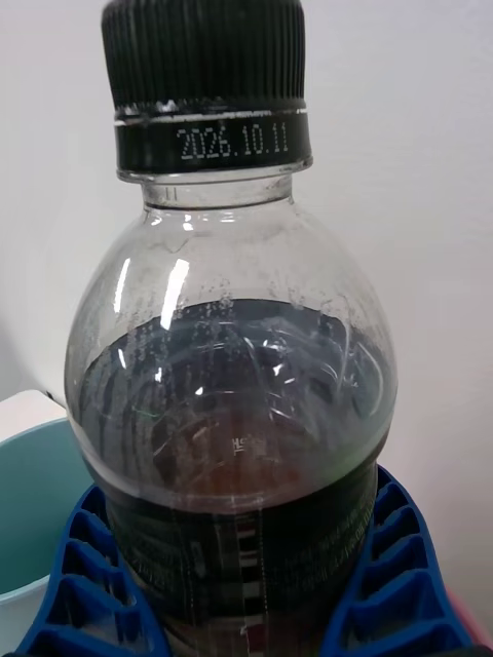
Query: Please tell me the depth of the spot at x=423, y=255 as seen from the camera. Answer in m. Round it. Answer in JSON.
Result: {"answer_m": 0.23}
Query: How far off is the spot at x=69, y=445 from whoever took this picture? Answer in m. Round it. Answer in JSON.
Result: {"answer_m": 0.36}
Query: i need the depth for the spot at x=379, y=44
Answer in m. Round it. Answer in JSON.
Result: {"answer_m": 0.19}
Query: Range to the spot at x=405, y=168? Answer in m. Round it. Answer in JSON.
Result: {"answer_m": 0.21}
